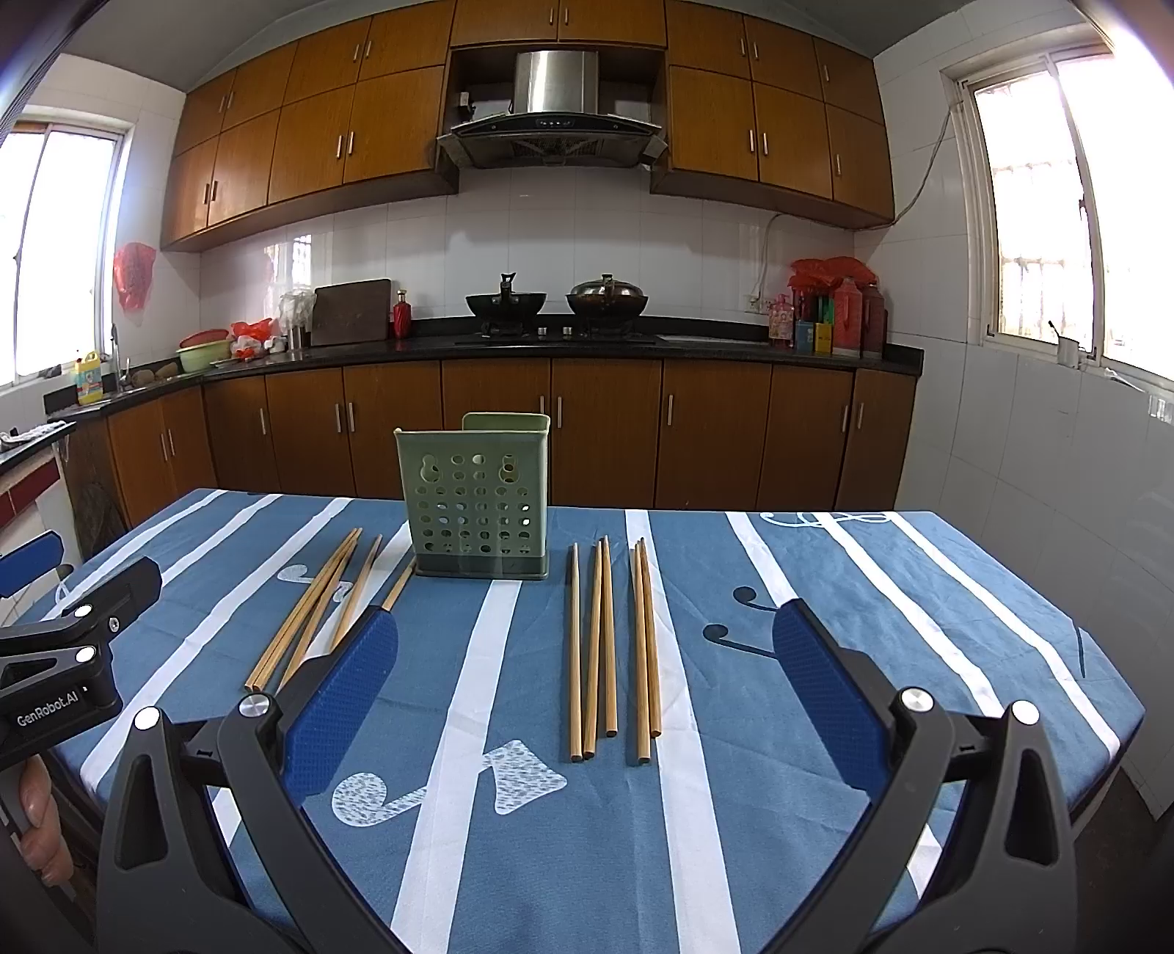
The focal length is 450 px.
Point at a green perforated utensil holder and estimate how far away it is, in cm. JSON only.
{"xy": [475, 485], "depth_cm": 38.4}
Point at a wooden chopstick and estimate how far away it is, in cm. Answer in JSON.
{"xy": [646, 574], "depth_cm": 42.5}
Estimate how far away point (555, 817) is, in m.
0.192
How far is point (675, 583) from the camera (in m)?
0.421
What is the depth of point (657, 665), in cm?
30.9
